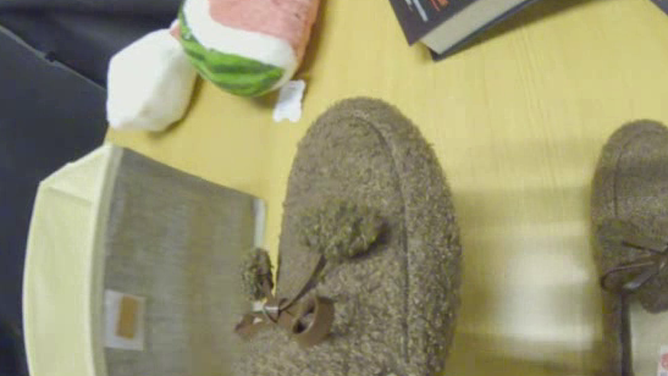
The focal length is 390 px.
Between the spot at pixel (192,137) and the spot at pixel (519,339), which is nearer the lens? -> spot at pixel (519,339)
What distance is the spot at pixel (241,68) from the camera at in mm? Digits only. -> 361
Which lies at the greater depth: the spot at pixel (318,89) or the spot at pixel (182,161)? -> spot at pixel (182,161)
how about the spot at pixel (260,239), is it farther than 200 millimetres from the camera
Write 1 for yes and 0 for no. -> 1
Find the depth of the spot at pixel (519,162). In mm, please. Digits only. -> 269
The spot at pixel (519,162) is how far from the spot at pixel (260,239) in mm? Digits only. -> 244
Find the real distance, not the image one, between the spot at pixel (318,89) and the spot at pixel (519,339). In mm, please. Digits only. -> 333
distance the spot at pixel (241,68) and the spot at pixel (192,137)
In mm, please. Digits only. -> 180
